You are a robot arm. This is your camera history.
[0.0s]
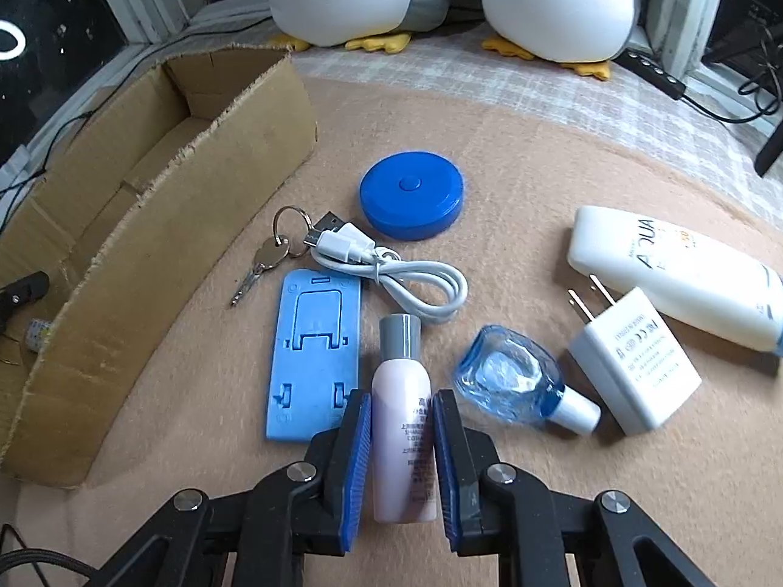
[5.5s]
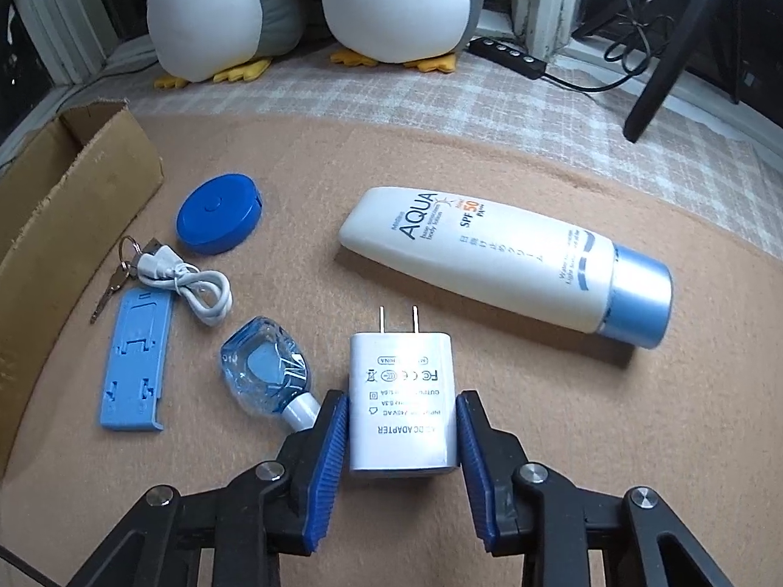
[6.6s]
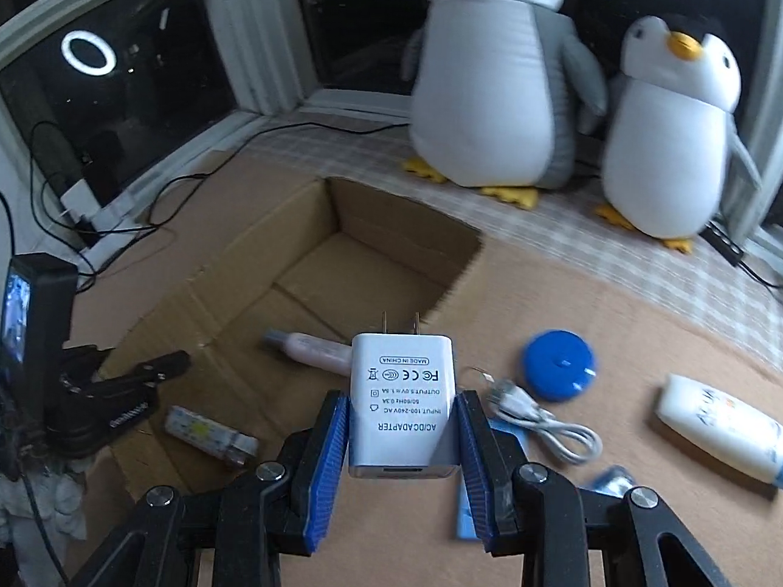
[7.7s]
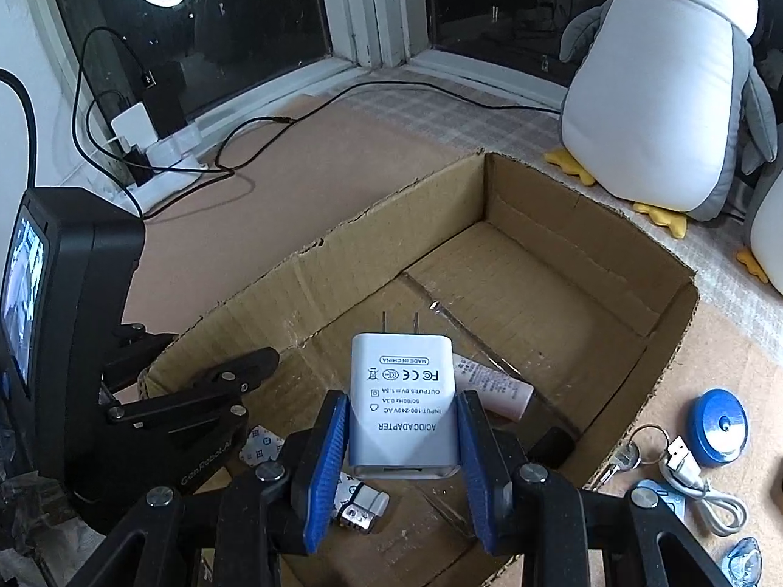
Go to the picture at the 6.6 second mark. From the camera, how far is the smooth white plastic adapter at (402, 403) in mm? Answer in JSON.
{"value_mm": 114}
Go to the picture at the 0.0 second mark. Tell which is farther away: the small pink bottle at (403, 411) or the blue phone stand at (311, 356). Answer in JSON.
{"value": "blue phone stand"}
